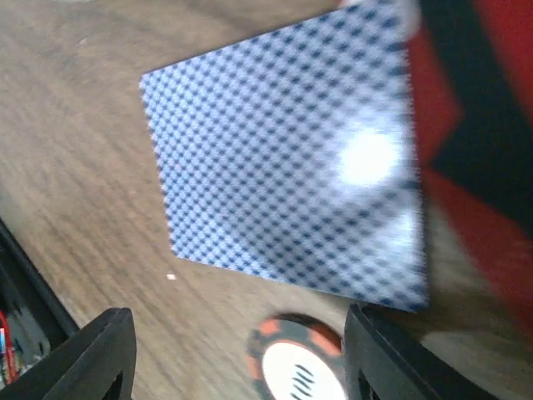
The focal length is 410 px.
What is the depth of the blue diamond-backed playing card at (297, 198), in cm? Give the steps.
Actual size ≈ 6.3 cm
Edges: (267, 34), (314, 288)
Size in the image = sqrt((314 - 267)^2 + (288 - 34)^2) = 258 px
Distance = focal length * actual size / size in the image = 410 * 6.3 / 258 = 10.0 cm
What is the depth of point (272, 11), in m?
0.093
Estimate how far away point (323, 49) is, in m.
0.085
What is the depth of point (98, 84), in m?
0.152
